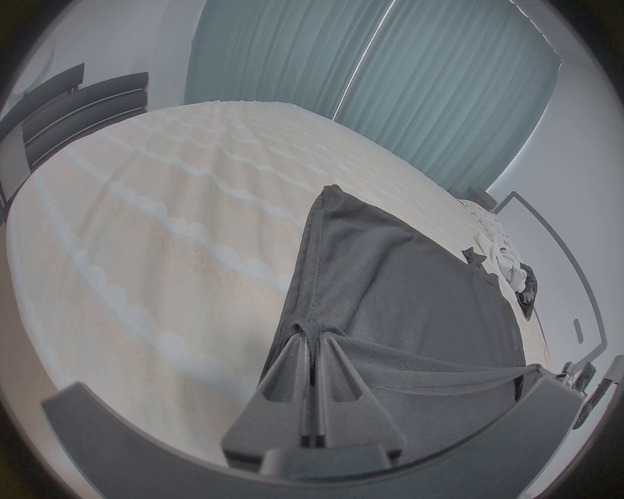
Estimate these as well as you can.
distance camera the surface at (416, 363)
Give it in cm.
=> About 11.4 centimetres.
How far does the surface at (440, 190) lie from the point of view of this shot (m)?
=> About 0.928 metres.
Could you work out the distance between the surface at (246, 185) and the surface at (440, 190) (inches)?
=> About 49.0 inches.
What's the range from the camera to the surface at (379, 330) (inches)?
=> About 5.0 inches.
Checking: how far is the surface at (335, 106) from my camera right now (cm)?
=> About 116.2 centimetres.
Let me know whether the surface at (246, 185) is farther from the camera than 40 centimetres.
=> Nope.
